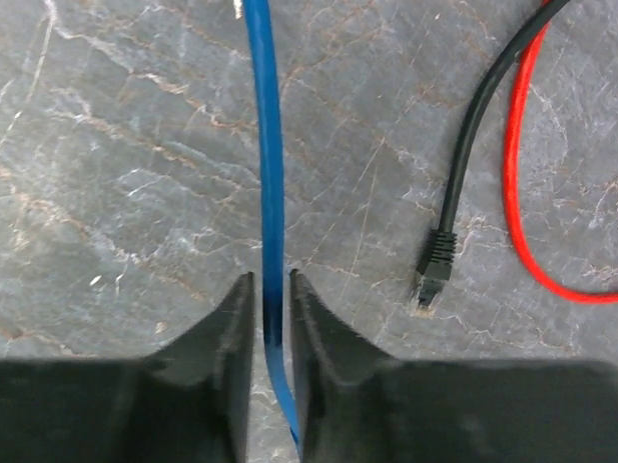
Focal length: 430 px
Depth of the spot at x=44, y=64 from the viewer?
It's roughly 0.129 m from the lens.
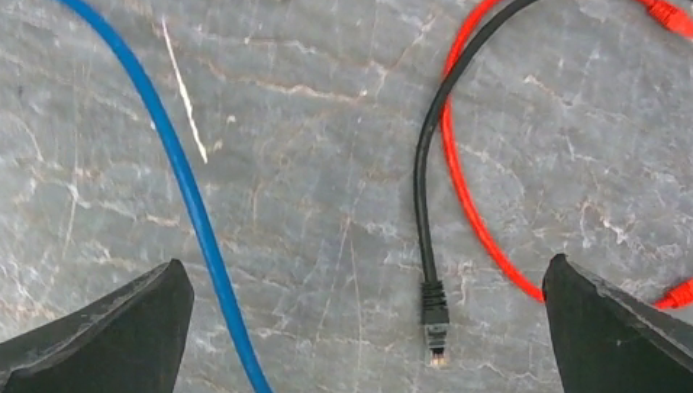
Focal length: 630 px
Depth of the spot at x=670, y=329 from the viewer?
It's roughly 0.098 m from the lens.
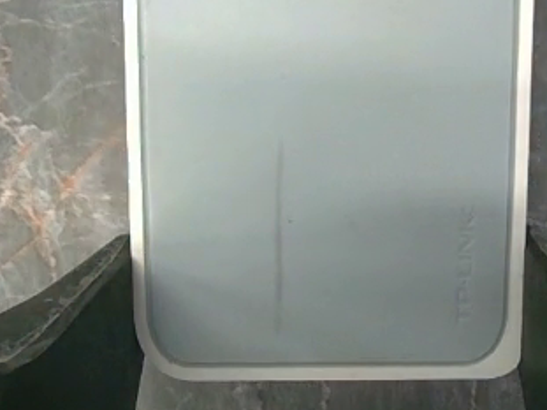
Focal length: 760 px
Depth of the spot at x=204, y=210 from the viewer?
It's roughly 0.130 m from the lens.
